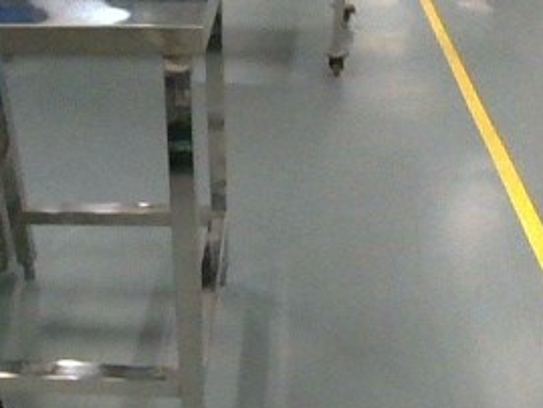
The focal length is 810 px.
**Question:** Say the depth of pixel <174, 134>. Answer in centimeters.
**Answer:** From where the picture was taken, pixel <174, 134> is about 110.7 cm away.

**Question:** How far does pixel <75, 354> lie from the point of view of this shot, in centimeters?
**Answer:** The range from the camera to pixel <75, 354> is 168.4 cm.

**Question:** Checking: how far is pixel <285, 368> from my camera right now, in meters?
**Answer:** Pixel <285, 368> appears at a camera distance of 1.654 m.

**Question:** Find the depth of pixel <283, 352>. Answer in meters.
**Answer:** Seen from the camera, pixel <283, 352> lies at a depth of 1.704 m.

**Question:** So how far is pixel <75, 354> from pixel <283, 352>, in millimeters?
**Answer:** Straight-line distance, pixel <75, 354> to pixel <283, 352>: 437 mm.

